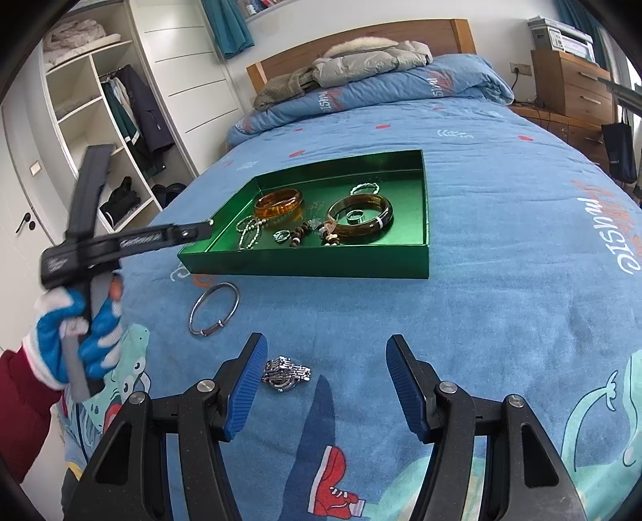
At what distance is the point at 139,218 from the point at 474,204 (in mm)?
1739

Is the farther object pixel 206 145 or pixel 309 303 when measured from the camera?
pixel 206 145

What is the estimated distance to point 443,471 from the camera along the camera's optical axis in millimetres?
37

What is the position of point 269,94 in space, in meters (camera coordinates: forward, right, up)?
(1.052, -0.310, 0.964)

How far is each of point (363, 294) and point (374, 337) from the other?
0.041 m

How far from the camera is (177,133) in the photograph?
44.90 inches

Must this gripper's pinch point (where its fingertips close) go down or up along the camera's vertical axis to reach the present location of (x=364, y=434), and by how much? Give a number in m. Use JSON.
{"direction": "down", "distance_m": 0.058}

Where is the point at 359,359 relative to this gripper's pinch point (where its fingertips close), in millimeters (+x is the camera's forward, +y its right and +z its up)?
(29, 21, -21)

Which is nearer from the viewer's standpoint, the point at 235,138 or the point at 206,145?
the point at 235,138

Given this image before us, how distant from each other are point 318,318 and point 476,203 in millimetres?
217

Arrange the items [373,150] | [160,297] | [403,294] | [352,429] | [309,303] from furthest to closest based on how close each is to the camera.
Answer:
[373,150] → [160,297] → [309,303] → [403,294] → [352,429]

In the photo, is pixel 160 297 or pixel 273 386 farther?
pixel 160 297

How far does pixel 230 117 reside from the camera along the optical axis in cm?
152.3

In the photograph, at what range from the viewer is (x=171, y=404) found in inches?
2.42

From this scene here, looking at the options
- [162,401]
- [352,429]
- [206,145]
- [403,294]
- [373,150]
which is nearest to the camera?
[162,401]

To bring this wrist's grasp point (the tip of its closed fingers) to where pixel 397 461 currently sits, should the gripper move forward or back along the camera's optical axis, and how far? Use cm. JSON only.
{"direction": "back", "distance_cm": 2.5}

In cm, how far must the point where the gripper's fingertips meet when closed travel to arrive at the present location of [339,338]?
4.6

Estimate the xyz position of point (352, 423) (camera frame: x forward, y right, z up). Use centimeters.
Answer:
(12.9, 1.5, -9.0)

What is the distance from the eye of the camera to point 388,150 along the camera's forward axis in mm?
435

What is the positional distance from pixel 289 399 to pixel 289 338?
0.050 meters

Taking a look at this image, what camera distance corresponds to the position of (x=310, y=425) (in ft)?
0.441

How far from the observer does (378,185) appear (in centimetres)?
32.2

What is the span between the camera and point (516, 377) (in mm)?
110

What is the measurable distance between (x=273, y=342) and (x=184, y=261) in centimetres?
19.2

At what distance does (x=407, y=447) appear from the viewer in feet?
0.357

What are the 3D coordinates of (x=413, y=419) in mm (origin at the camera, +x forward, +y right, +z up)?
(67, 28, -47)

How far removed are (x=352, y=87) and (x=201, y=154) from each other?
1.036 metres
